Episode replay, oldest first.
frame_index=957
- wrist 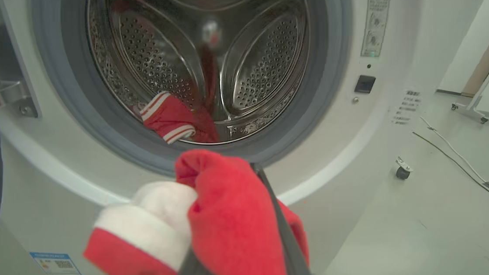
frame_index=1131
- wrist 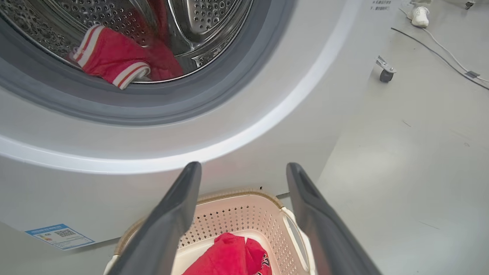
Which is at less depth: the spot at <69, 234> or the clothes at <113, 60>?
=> The clothes at <113, 60>
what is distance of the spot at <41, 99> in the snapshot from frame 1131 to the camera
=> Approx. 8.4 inches
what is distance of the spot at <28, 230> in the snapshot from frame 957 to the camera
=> Approx. 11.4 inches
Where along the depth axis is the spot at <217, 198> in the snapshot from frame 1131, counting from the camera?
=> Approx. 14.6 inches
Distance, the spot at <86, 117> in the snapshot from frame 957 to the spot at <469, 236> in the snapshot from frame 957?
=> Approx. 42.9 inches
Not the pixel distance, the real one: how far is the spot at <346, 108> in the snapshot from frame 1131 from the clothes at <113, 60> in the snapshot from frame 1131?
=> Approx. 13.4 inches
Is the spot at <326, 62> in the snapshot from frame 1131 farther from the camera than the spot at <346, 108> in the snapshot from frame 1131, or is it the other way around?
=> The spot at <346, 108> in the snapshot from frame 1131
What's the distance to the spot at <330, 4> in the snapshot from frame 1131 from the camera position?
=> Approx. 8.9 inches
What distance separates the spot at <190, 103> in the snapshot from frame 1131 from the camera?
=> Approx. 10.4 inches
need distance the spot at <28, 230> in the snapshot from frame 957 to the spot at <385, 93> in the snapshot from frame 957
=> Approx. 20.7 inches
